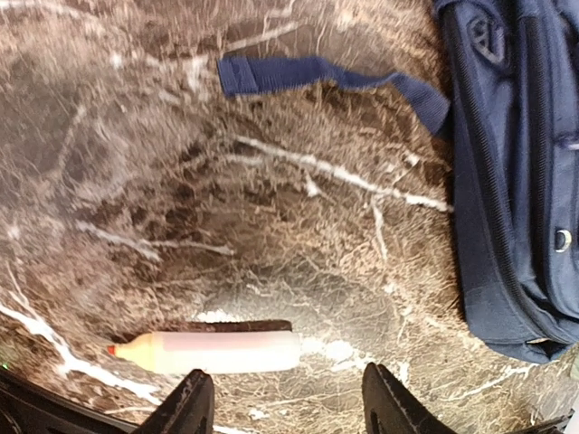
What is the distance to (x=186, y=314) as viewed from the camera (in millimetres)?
152

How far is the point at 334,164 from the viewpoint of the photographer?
0.166 meters

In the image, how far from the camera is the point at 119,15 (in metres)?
0.126

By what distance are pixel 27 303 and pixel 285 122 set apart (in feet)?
0.569

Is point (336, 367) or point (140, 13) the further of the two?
point (336, 367)

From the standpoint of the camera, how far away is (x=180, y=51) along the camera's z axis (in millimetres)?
138

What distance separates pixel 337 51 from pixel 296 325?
0.159 meters

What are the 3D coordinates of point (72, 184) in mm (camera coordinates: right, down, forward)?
(-104, -16, 130)

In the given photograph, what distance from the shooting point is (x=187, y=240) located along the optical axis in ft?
0.488

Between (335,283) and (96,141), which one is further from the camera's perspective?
(335,283)

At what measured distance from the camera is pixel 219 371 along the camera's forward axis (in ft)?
0.481

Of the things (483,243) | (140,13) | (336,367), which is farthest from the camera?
(336,367)

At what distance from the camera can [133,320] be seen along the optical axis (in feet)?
0.472

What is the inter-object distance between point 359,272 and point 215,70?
137mm

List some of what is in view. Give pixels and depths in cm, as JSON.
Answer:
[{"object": "loose bag strap", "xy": [317, 76], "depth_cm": 13.8}]

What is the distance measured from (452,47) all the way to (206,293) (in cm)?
20.5

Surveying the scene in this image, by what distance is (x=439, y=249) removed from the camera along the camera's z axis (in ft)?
0.634

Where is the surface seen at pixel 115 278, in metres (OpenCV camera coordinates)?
(-0.084, 0.031, 0.140)
